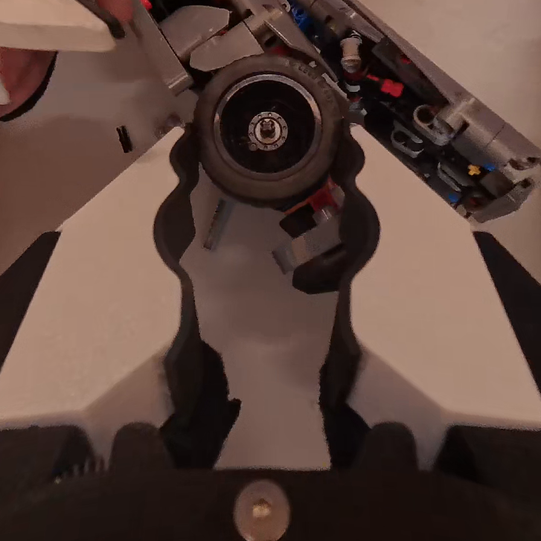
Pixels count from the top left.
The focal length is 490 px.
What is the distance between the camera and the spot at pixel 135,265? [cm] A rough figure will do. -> ~9 centimeters.
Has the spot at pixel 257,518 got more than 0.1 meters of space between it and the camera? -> No.
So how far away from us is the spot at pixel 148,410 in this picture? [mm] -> ~74 millimeters.
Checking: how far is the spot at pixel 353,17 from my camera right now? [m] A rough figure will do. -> ~0.16 meters.
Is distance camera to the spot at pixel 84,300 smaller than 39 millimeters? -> No.
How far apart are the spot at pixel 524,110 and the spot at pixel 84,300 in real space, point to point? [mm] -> ~238 millimeters.
